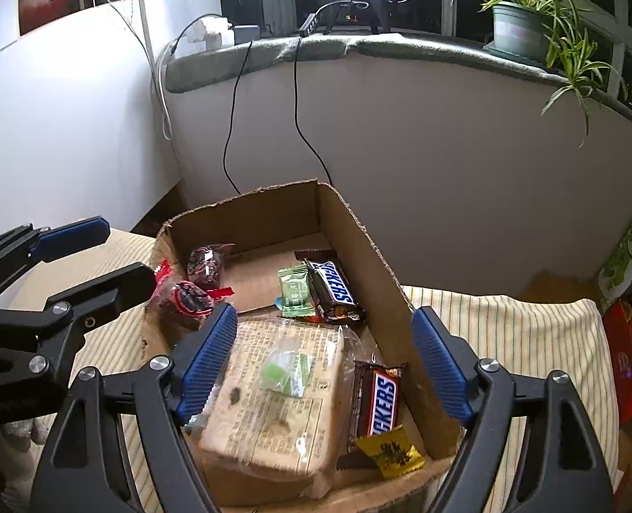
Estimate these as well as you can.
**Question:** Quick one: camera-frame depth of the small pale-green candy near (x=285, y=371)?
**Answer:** 0.16 meters

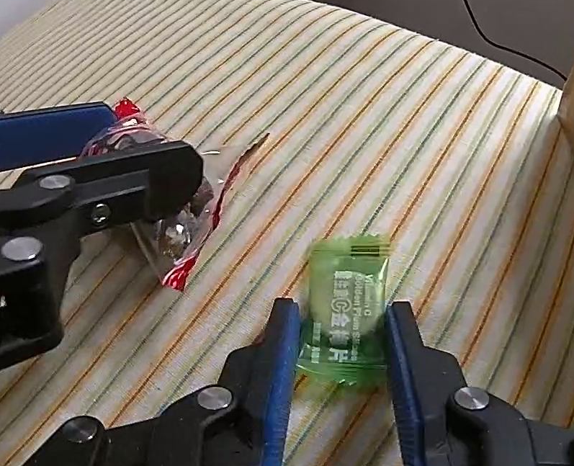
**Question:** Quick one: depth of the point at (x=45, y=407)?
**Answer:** 0.12 meters

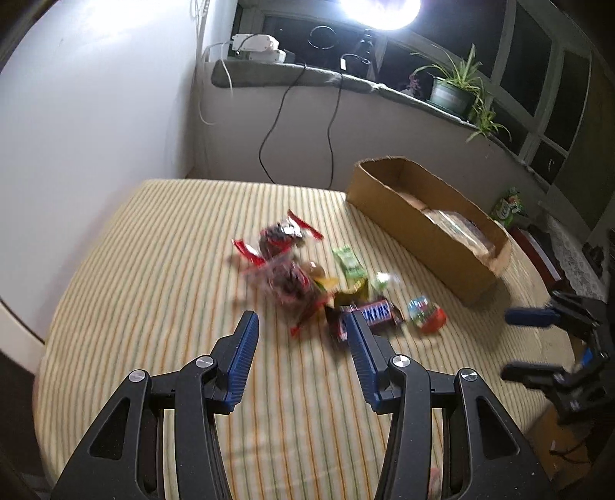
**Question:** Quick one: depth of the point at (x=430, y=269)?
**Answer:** 0.28 meters

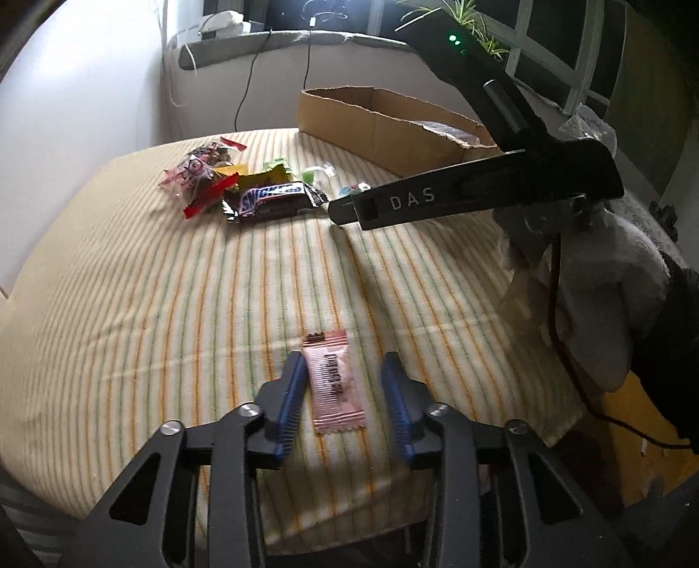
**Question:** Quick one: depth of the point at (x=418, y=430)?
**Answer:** 0.08 meters

